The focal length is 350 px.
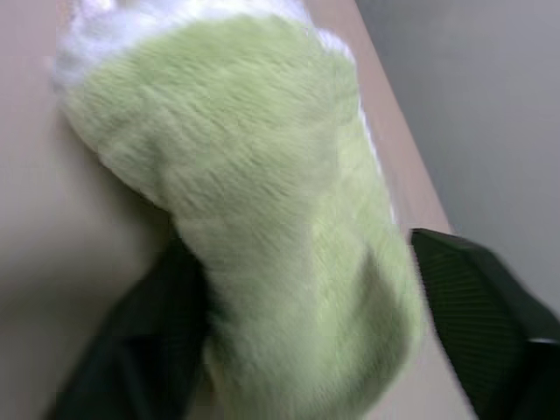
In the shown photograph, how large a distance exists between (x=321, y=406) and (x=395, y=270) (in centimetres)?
4.4

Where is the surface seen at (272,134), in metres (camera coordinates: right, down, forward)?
(-0.001, -0.015, 0.066)

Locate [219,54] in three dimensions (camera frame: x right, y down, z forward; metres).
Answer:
(-0.012, -0.031, 0.067)

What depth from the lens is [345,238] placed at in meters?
0.10

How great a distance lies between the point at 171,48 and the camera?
66mm

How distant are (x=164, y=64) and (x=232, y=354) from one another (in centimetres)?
6.2

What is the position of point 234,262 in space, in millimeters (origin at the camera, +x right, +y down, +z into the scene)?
(-9, 10, 71)

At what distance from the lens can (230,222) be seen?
0.221ft

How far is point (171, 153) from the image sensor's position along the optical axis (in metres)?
0.07

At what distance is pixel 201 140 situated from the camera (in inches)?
2.52

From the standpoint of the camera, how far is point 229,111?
2.55 inches

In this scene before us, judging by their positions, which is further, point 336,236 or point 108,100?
point 336,236

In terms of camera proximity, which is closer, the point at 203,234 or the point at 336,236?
the point at 203,234

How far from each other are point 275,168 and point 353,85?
0.289ft

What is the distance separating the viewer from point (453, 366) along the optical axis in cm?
8.2

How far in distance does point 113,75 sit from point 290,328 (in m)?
0.06

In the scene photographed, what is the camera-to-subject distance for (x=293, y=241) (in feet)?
0.23

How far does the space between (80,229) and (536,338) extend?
0.11 metres

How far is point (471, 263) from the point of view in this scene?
0.249ft

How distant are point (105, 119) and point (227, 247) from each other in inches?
1.40
